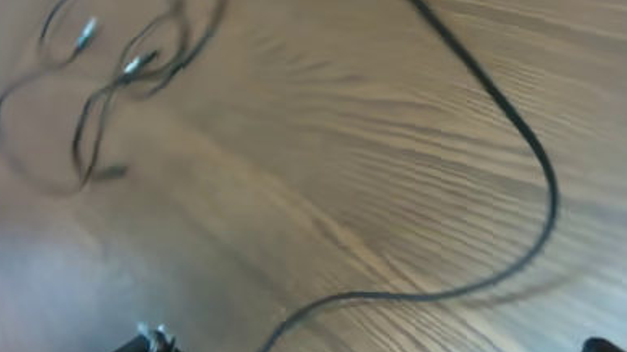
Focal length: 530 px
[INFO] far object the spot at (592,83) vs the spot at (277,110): The spot at (277,110).
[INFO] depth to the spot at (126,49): 71.8 centimeters.
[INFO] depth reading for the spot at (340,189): 44.0 centimeters.
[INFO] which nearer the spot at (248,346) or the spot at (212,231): The spot at (248,346).
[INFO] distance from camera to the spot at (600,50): 34.3 centimeters.
